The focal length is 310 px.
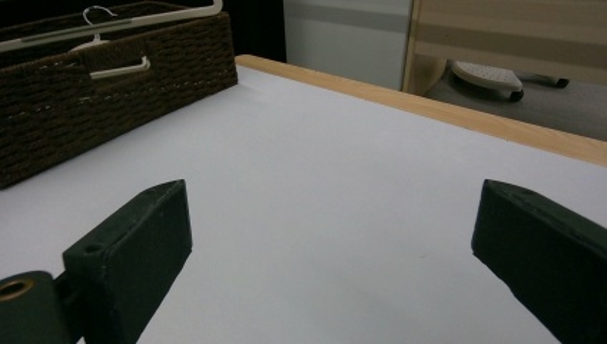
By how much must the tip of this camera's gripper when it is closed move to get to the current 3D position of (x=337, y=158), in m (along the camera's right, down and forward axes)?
(0.032, -0.022, 0.262)

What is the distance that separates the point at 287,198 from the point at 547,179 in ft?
0.890

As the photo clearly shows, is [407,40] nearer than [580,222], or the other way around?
[580,222]

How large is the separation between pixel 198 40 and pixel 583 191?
521mm

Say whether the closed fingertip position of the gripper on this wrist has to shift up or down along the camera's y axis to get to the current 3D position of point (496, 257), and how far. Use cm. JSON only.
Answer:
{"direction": "down", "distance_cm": 1.7}

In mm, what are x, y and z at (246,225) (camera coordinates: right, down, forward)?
(-54, 52, 300)

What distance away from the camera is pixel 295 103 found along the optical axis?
1.603 ft

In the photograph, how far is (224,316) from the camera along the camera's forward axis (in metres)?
0.231

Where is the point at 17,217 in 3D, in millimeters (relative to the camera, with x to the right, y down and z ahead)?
(-303, 48, 328)

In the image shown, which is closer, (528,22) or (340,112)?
(340,112)

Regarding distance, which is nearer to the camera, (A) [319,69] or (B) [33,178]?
(B) [33,178]

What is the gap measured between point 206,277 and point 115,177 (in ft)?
0.664

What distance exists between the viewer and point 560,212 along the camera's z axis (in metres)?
0.072

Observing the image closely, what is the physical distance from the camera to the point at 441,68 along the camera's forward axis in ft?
6.079

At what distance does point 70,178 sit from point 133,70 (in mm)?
164

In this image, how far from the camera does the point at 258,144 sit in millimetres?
409

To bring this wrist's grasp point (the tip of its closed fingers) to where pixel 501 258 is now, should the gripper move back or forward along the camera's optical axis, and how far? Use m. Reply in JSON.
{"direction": "back", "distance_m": 0.028}

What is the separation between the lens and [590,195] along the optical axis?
299mm

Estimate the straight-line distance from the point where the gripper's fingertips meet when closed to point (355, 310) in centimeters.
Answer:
15.4

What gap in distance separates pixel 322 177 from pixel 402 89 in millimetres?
1359

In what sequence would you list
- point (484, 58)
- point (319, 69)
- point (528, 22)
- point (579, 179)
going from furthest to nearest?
point (319, 69), point (484, 58), point (528, 22), point (579, 179)

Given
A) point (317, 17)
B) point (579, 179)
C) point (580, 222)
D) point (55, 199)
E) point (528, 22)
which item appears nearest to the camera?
point (580, 222)

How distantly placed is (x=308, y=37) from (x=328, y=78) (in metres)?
1.253

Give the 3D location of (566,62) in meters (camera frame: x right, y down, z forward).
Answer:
(0.947, -0.393, 1.112)

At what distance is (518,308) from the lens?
221mm

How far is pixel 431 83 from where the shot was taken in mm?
1819

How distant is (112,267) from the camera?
0.196ft
